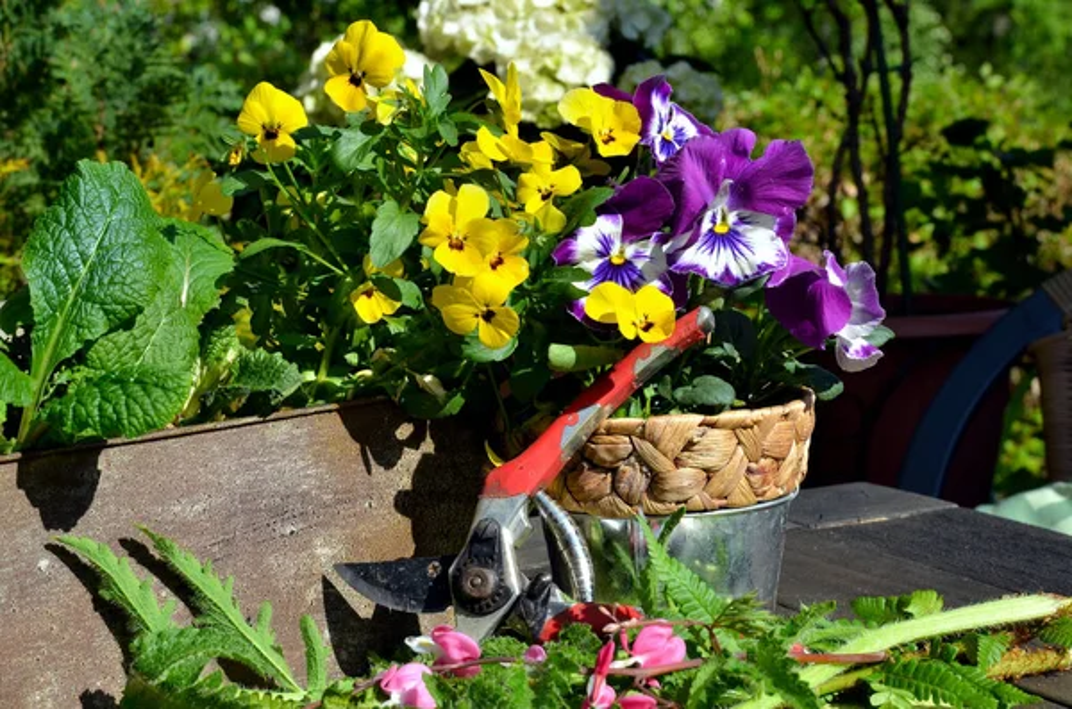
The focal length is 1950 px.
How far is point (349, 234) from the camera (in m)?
0.89
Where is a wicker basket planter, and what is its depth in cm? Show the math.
Position in the image: (690, 461)
Edges: (551, 486), (810, 440)
Span in pixels = sqrt((810 - 551)**2 + (486 - 440)**2) = 263 px
Physical span ~ 11.8 cm
Distance = focal length * physical span / span in pixels = 1950 * 11.8 / 263 = 87.5 cm
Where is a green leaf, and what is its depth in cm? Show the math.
Position in the image: (88, 265)
Edges: (20, 443), (124, 168)
Span in pixels = sqrt((124 - 20)**2 + (443 - 168)**2) = 294 px
Physical span ~ 12.4 cm
Distance = focal length * physical span / span in pixels = 1950 * 12.4 / 294 = 82.2 cm
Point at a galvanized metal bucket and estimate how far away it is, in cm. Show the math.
Position in the image: (694, 543)
Edges: (551, 559), (783, 543)
Span in pixels = sqrt((783 - 551)**2 + (559 - 543)**2) = 233 px
Physical span ~ 10.7 cm
Distance = focal length * physical span / span in pixels = 1950 * 10.7 / 233 = 89.5 cm
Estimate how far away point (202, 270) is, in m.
0.87
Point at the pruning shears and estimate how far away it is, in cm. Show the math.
Position in the image: (508, 518)
Edges: (436, 611), (704, 308)
Span in pixels = sqrt((704 - 436)**2 + (611 - 308)**2) = 405 px
Physical span ~ 17.6 cm
Distance = focal length * physical span / span in pixels = 1950 * 17.6 / 405 = 84.7 cm
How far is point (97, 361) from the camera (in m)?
0.82
